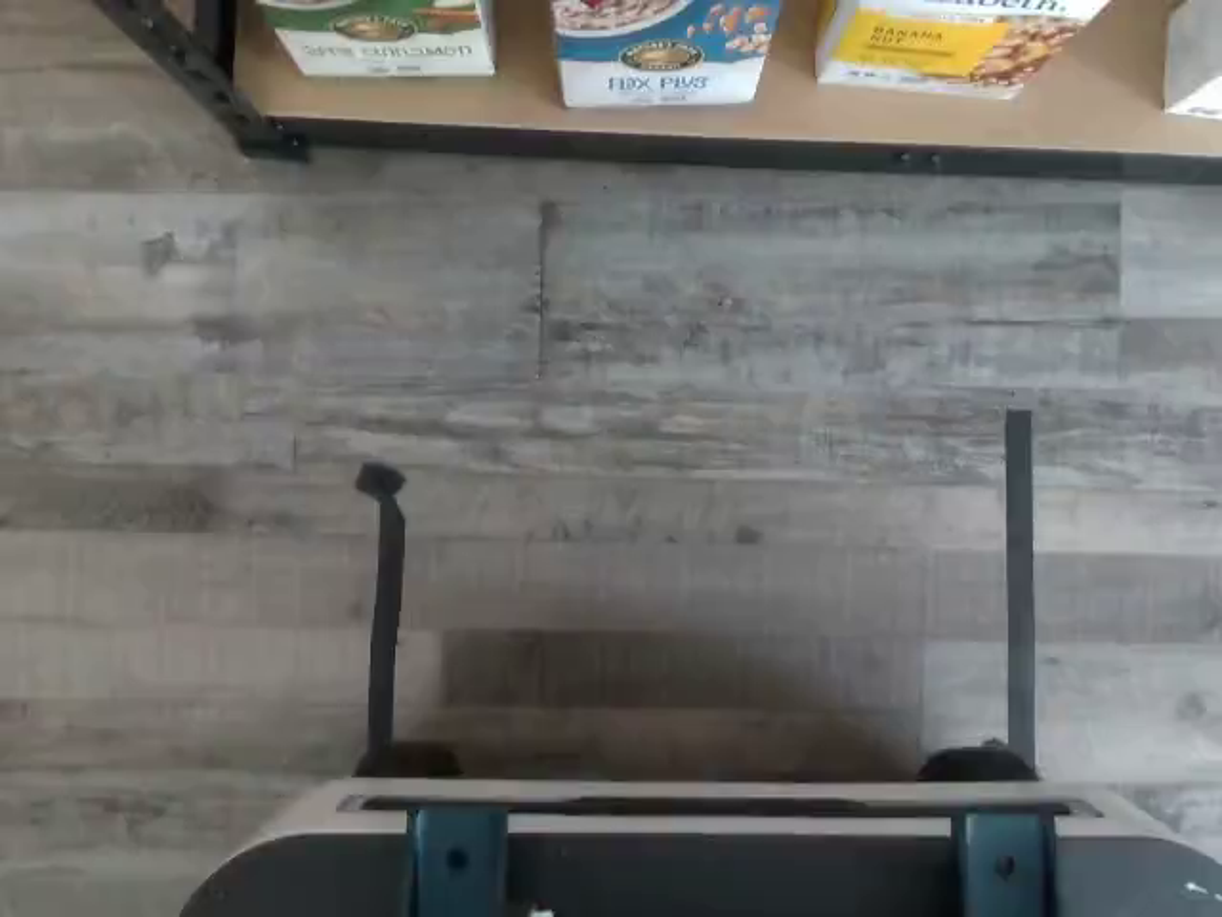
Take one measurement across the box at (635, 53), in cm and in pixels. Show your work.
Physical size ≈ 12.3 cm
Opposite edges: (558, 53), (766, 53)
Apparent size = 766 − 558 = 208 px
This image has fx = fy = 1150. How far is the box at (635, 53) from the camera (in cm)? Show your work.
Depth = focal length × physical size / apparent size = 1150 × 12.3 / 208 = 68.0 cm
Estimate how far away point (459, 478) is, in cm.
84.7
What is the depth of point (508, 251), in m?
0.85
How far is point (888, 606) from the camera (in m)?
0.85
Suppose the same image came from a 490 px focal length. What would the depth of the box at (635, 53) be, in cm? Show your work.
Depth = focal length × physical size / apparent size = 490 × 12.3 / 208 = 29.0 cm
